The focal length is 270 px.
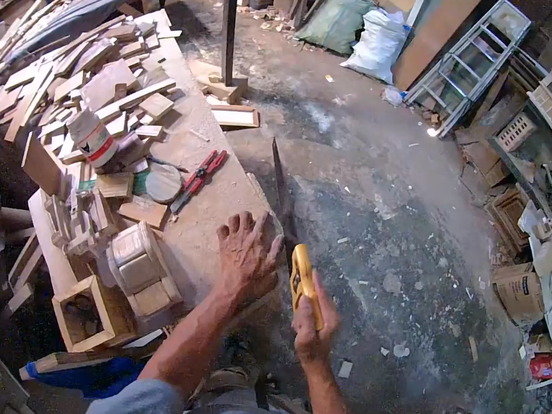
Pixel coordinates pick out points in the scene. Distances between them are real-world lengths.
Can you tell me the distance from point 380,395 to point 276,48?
2.786 m

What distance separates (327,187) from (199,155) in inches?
46.46

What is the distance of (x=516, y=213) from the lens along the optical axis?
1509mm

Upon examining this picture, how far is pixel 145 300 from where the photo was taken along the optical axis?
42.4 cm

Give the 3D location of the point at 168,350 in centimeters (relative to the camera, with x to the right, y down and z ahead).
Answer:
(-15.0, 18.7, 31.1)

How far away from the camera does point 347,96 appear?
2.051m

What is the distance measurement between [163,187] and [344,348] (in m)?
1.254

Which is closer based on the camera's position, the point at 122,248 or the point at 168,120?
the point at 122,248

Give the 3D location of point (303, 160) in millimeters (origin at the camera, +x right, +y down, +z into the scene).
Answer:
(168, -294, 1710)

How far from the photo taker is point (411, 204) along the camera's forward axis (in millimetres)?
1718

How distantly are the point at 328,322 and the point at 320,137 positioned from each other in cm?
160.8

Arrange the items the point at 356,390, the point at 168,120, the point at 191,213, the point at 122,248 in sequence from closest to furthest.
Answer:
the point at 122,248, the point at 191,213, the point at 168,120, the point at 356,390

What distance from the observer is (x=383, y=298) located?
4.683 feet

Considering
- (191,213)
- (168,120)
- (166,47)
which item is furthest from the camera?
(166,47)

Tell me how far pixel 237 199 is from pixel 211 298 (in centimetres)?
22.9

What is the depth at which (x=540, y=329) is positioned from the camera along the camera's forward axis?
3.744 ft

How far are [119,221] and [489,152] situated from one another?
2376 mm

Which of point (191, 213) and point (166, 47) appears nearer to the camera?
point (191, 213)

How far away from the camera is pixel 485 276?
59.32 inches

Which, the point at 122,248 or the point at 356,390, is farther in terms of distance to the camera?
the point at 356,390

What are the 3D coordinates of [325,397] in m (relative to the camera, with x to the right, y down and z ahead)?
(0.071, 0.290, 0.340)

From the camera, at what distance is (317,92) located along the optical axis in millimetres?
2006

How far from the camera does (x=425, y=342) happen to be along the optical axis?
1.293m
